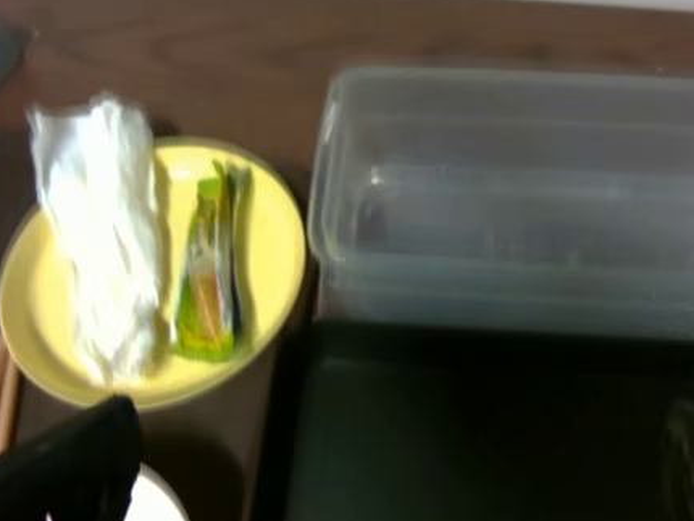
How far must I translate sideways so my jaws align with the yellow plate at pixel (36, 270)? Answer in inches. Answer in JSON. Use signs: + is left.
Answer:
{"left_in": 9.0}
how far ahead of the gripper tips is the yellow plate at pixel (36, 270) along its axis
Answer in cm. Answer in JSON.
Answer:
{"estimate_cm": 22.4}
